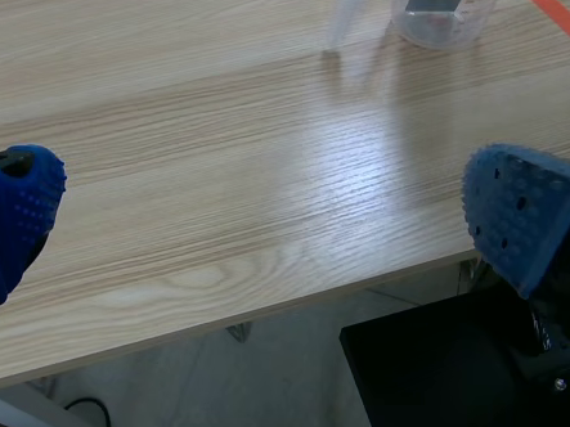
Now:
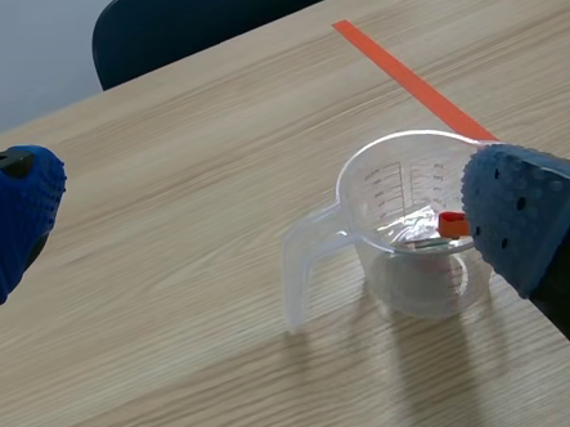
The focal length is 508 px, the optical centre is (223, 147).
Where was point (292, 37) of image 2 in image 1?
out of view
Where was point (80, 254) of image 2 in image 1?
out of view
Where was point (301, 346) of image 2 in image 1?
[336, 59]
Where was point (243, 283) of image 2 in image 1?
[292, 19]
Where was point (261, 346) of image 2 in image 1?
[305, 56]
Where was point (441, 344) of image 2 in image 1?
[440, 66]
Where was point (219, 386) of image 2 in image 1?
[271, 75]
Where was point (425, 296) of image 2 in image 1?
[440, 23]
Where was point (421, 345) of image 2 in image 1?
[425, 65]
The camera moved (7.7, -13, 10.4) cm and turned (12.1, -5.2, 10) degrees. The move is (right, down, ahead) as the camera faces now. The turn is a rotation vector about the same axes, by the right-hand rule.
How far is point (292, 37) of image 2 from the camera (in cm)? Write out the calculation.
Same point in image 1: out of view, so can't triangulate
Depth ≈ 60.1 cm
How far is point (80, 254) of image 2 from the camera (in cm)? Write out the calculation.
Same point in image 1: out of view, so can't triangulate
Depth ≈ 43.1 cm
